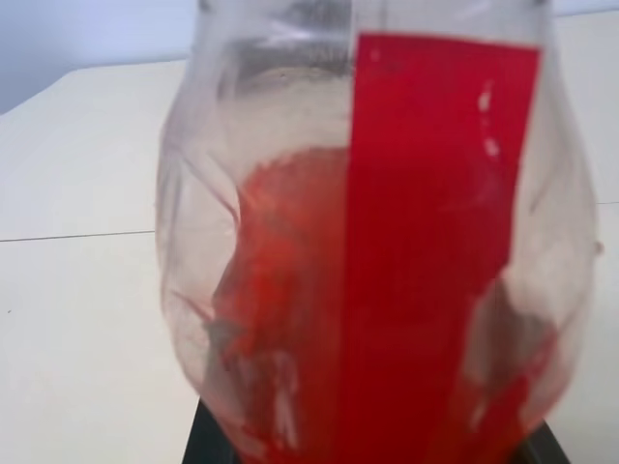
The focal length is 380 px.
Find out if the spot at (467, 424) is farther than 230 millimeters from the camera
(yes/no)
No.
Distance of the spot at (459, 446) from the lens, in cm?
9.0
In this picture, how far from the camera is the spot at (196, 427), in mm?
75
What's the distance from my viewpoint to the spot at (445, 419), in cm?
9.5
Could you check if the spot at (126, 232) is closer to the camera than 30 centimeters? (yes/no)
Yes.
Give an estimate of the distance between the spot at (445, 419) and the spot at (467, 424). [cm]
0.5
